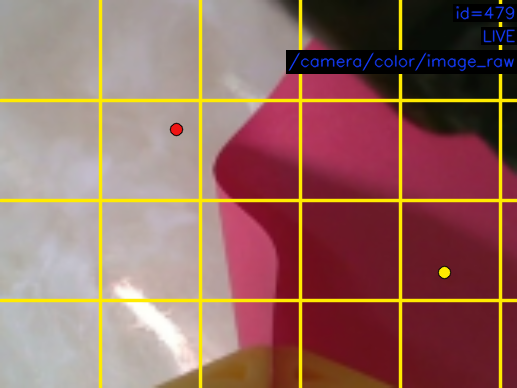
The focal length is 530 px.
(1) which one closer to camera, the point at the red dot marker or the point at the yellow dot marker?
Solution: point at the yellow dot marker
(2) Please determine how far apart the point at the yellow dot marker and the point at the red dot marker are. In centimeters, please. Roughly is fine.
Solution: 7
